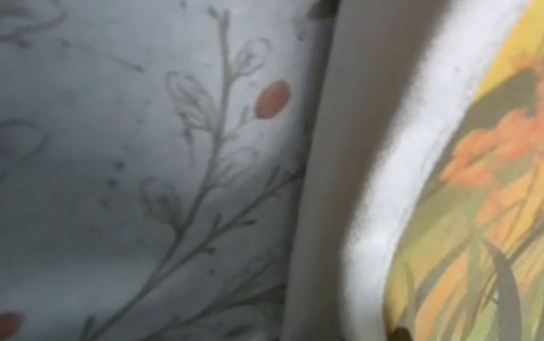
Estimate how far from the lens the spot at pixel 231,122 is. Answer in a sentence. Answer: The spot at pixel 231,122 has a depth from the camera of 77 millimetres.
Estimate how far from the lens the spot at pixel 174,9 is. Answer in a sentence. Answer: The spot at pixel 174,9 has a depth from the camera of 65 millimetres.
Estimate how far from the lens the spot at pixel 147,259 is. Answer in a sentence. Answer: The spot at pixel 147,259 has a depth from the camera of 82 millimetres.
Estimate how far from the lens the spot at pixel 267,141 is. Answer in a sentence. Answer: The spot at pixel 267,141 has a depth from the camera of 81 millimetres.
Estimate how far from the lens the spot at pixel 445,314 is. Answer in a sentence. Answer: The spot at pixel 445,314 has a depth from the camera of 112 millimetres.
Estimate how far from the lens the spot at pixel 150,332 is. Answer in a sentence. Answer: The spot at pixel 150,332 has a depth from the camera of 89 millimetres.
